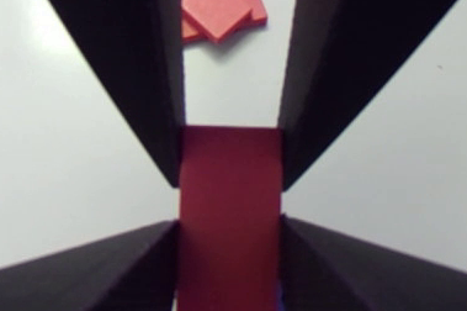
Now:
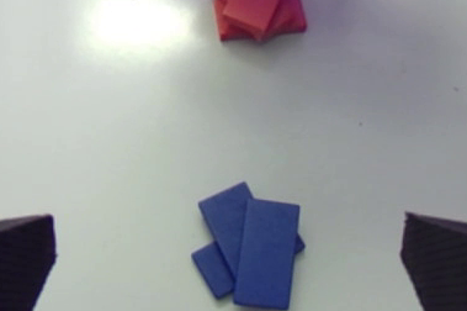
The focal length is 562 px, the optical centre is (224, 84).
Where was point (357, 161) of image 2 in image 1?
[342, 162]
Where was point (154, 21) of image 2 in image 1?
hidden
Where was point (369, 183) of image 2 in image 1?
[358, 185]
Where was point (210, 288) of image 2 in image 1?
out of view
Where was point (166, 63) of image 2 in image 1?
hidden
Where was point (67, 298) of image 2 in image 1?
out of view
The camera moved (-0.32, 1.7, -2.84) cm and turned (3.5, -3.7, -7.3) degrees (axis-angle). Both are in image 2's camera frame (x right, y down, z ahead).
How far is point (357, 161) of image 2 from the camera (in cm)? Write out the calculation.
In image 1: (342, 162)
Lens distortion: small
With the camera's turn undone = (342, 162) rotated by (-3.5, 3.7, 7.3) degrees = (368, 216)
Parallax in y = 216 - 161 = 55 px
Pixels from centre = 216 - 84 = 132 px
Depth = (focal length × move down - pixels from centre × move ahead) / parallax = (562 × 1.7 - 132 × (-2.84)) / 55 = (955.4 - (-374.88)) / 55 = 1330.28 / 55 = 24.2 cm
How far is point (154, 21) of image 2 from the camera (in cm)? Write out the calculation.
In image 1: hidden, so can't triangulate
Depth ≈ 26.8 cm
